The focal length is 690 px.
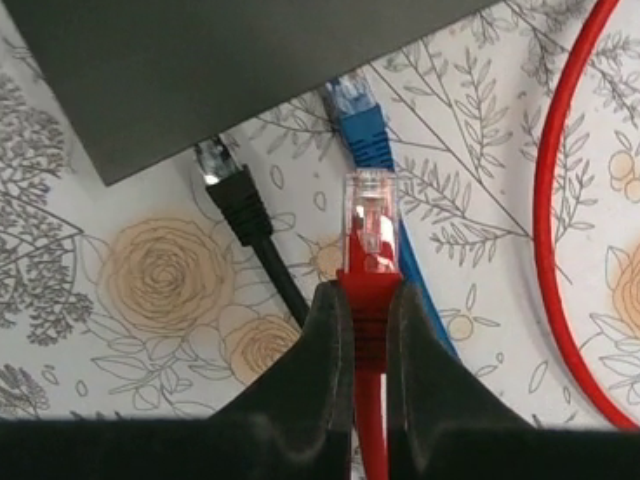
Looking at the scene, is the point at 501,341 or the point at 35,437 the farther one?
the point at 501,341

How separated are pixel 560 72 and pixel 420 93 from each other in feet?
0.153

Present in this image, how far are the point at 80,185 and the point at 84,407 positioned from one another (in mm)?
73

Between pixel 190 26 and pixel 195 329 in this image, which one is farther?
pixel 195 329

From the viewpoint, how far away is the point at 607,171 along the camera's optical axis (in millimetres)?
221

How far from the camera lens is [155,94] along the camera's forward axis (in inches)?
7.22

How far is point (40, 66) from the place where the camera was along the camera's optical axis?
18.1 cm

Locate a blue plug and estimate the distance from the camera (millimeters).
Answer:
(355,120), 198 millimeters

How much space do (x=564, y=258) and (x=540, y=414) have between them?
0.191 ft

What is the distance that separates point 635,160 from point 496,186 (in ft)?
0.161

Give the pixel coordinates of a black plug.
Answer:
(230, 190)

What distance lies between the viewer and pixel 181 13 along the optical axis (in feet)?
0.587

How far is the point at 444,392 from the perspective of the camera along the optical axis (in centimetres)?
8.7

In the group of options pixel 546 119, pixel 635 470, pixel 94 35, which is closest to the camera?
pixel 635 470

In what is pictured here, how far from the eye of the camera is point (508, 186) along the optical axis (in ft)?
0.723

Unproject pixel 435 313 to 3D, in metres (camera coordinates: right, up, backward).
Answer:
(0.039, -0.025, -0.229)

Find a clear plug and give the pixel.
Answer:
(371, 214)

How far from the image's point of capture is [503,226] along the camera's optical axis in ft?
0.733

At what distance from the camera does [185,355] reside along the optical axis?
8.99 inches

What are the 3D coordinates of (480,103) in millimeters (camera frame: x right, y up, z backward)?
(51, 44, -213)
